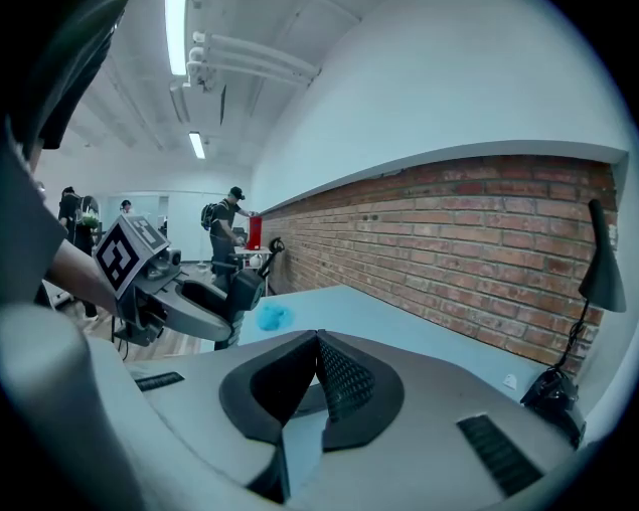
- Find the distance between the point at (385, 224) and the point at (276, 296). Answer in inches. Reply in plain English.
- In the real scene, the point at (385, 224) and the point at (276, 296) are separated by 26.9 in, point to point.
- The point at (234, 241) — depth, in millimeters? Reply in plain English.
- From the lens, the point at (234, 241) is about 2324 mm away.
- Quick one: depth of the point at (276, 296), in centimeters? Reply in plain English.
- The range from the camera to the point at (276, 296) is 76.0 cm.
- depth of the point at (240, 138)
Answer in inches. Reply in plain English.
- The camera sees the point at (240, 138) at a depth of 96.5 in.
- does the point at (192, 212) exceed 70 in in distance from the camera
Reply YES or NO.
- YES
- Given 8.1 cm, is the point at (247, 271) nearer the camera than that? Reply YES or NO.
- NO
